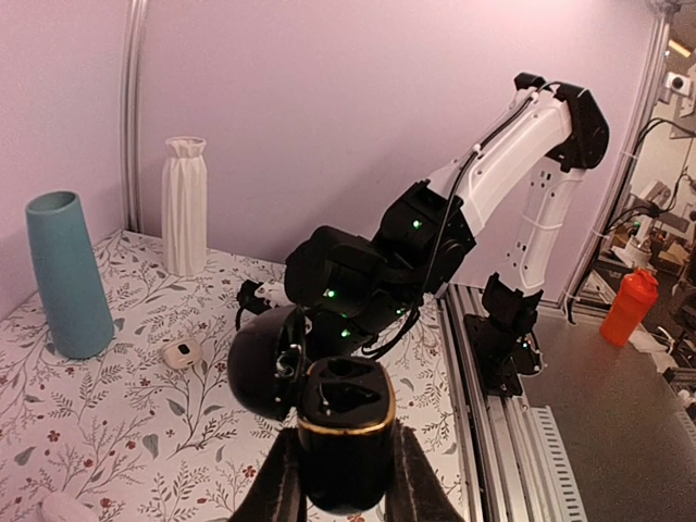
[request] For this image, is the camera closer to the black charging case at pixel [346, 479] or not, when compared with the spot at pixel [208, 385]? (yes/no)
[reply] yes
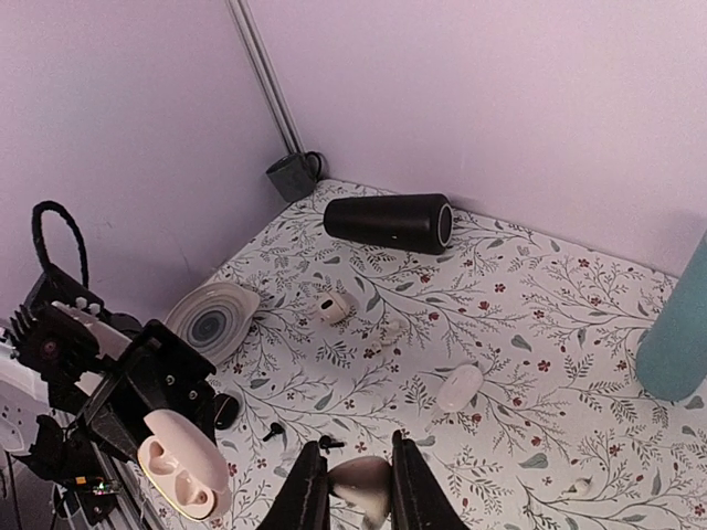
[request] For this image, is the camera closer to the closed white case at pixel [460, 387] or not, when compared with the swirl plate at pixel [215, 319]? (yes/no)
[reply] yes
